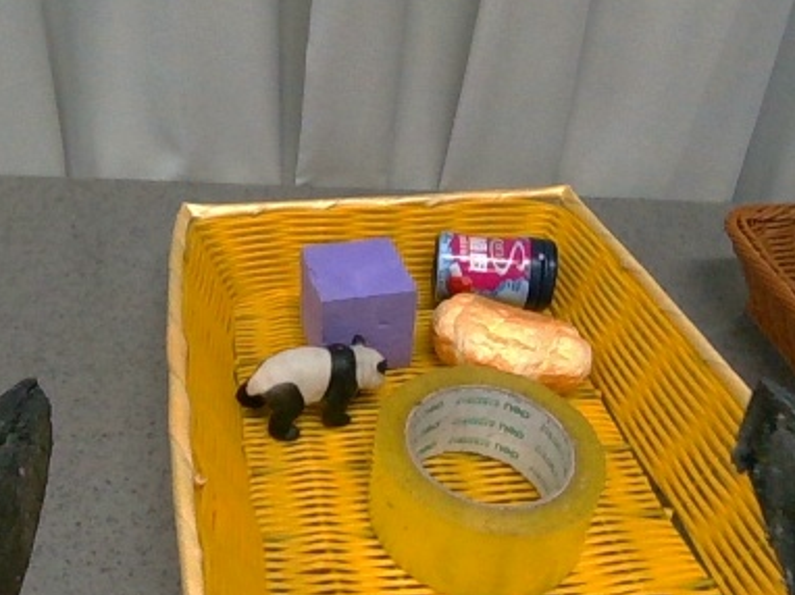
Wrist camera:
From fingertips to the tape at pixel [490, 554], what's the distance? The tape at pixel [490, 554] is 29.9 cm away.
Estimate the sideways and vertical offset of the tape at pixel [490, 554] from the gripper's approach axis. You'd move 7.0 cm right and 23.3 cm down.
